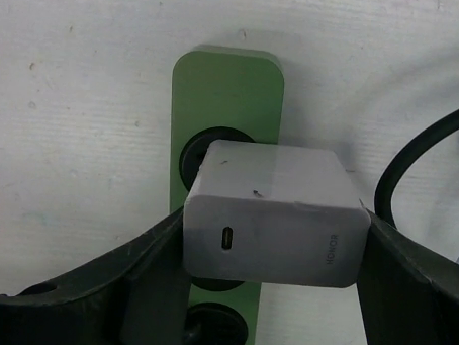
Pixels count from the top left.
**Question:** How far does the camera sit from the green socket strip?
**Answer:** 161 mm.

**Question:** What's the minimum gripper opening that fits around the white charger plug?
**Answer:** 54 mm.

**Question:** If you stretched a string from the white charger plug located at x=275, y=213 straight to the green socket strip located at x=225, y=87, how long would it be?
**Answer:** 68 mm.

**Question:** What's the distance from my viewpoint to the white charger plug?
**Answer:** 115 mm.

